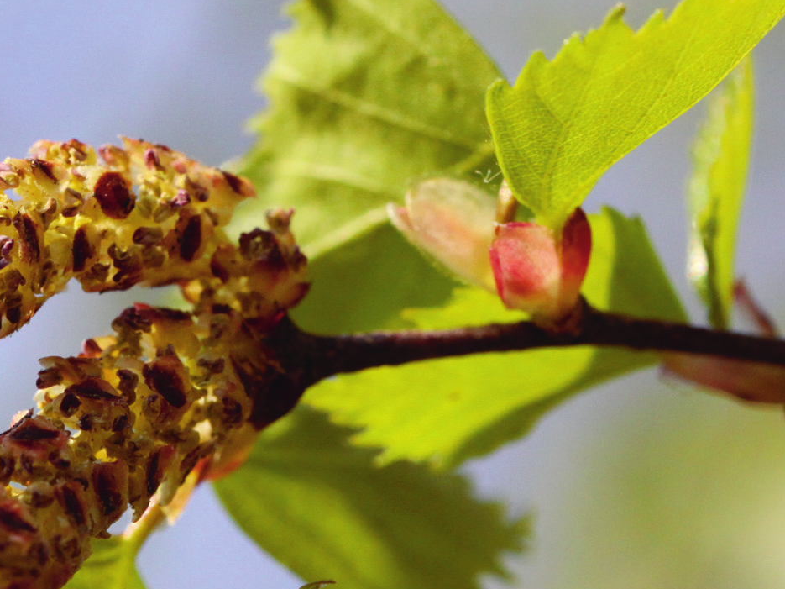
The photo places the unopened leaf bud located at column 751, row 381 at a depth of 10.5cm.
